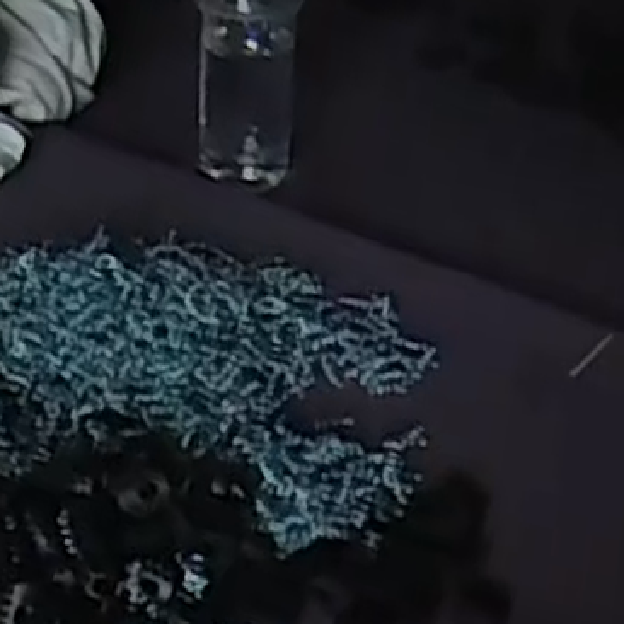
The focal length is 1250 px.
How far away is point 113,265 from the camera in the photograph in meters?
0.637

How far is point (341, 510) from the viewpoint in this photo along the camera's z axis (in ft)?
1.803

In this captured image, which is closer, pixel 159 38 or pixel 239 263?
pixel 239 263

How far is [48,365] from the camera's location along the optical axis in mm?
600

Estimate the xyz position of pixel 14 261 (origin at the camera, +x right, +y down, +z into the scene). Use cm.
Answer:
(-15.3, -2.6, 63.8)

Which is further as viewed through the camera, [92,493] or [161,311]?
[161,311]

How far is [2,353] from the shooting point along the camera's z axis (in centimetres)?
59.9

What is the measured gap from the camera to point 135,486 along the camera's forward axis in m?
0.512

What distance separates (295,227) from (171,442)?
0.224 m

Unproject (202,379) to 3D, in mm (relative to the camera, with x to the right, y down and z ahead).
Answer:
(-53, 32, 598)

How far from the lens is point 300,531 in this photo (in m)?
0.537

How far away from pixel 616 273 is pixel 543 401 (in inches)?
9.66

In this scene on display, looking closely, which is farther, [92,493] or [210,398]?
[210,398]

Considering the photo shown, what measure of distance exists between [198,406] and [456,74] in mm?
461

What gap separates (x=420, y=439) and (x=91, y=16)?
0.416m

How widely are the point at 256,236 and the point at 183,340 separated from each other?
0.483ft

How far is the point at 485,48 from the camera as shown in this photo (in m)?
0.973

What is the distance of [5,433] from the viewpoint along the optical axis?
0.556 metres

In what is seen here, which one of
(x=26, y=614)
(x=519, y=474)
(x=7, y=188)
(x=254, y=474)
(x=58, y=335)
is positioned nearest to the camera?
(x=26, y=614)

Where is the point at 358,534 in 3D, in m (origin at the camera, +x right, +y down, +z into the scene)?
(0.020, 0.094, 0.541)

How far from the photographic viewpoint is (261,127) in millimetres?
823

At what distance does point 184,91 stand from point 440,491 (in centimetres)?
41.2

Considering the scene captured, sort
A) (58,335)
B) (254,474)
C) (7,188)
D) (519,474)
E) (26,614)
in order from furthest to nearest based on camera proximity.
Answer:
(7,188), (519,474), (58,335), (254,474), (26,614)
